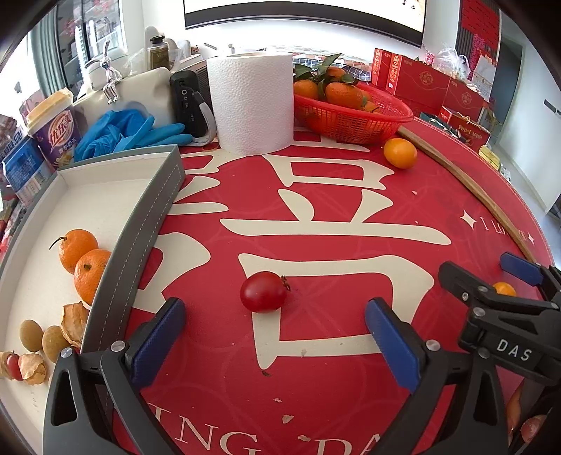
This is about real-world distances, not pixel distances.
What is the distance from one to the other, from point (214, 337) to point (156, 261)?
66 mm

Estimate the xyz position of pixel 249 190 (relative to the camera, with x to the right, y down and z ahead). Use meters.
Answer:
(-0.021, -0.039, 0.170)

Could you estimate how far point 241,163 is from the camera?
0.631ft

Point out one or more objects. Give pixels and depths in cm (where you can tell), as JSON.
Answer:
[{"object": "drink cup", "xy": [53, 128]}, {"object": "red cherry tomato", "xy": [264, 291], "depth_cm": 10.1}, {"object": "paper towel roll", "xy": [251, 102], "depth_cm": 15.6}, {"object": "grey tray", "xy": [140, 224], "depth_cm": 11.6}, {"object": "black speaker", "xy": [188, 102], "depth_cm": 18.7}]

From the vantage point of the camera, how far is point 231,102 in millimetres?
156

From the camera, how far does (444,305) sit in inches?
4.31

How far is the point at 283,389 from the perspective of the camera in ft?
0.29

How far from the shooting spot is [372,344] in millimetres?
100

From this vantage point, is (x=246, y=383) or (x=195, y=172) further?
(x=195, y=172)

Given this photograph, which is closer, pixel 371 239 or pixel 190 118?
pixel 371 239

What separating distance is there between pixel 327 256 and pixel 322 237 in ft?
0.05

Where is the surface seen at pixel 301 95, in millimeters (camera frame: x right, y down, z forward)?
(29, -159, 199)

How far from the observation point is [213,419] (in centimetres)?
7.6

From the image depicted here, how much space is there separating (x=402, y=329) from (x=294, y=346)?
0.06 metres

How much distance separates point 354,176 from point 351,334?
0.454 ft

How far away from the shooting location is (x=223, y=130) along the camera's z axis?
0.18m

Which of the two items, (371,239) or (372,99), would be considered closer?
(371,239)

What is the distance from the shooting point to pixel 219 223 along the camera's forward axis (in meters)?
0.15
